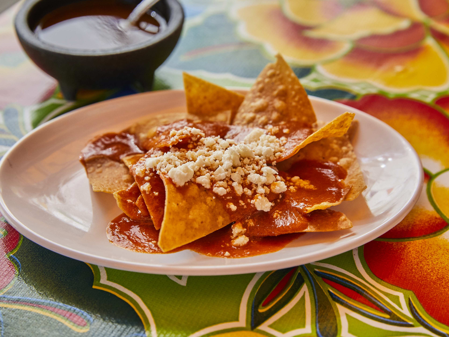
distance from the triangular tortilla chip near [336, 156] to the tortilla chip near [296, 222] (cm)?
Best guess: 6.3 cm.

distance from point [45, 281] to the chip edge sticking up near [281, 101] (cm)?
Best guess: 17.8 cm.

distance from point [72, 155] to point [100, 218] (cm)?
Best guess: 6.0 cm.

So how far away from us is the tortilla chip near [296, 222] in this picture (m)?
It's about 0.318 m away.

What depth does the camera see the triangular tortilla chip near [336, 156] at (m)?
The triangular tortilla chip near [336, 156] sits about 0.360 m away.

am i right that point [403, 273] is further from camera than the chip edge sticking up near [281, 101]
No.

